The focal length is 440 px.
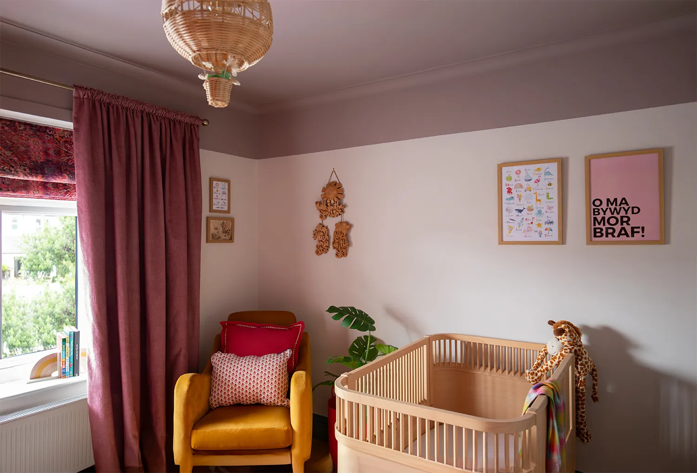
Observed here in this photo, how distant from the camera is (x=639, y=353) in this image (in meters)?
2.26

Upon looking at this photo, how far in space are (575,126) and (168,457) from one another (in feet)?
10.2

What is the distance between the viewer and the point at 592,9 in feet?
6.74

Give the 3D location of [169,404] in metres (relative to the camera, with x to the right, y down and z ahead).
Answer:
(-1.15, 1.08, 2.84)

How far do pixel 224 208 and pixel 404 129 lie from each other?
1466mm

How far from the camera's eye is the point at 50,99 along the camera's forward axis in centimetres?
239

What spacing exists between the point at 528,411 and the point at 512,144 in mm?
1570

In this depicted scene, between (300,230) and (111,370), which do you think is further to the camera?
(300,230)

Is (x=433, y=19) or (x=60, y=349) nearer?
(x=433, y=19)

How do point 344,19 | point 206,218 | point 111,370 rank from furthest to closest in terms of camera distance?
point 206,218 > point 111,370 > point 344,19

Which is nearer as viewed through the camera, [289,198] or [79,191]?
[79,191]

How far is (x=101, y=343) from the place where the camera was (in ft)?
8.03

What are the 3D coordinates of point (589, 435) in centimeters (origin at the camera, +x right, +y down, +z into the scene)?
(120, 99, 220)

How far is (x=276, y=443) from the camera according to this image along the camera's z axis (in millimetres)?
2367

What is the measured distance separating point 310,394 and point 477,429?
1.20m

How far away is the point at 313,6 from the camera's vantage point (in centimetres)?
200

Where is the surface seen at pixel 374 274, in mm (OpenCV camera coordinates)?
(183, 266, 3082)

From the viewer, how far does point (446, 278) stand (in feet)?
9.14

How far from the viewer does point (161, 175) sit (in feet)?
9.23

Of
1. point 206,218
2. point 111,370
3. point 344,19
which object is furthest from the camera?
point 206,218

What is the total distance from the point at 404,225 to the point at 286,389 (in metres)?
1.27

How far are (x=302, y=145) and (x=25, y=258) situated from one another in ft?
6.35

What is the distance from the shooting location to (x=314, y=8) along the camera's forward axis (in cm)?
202
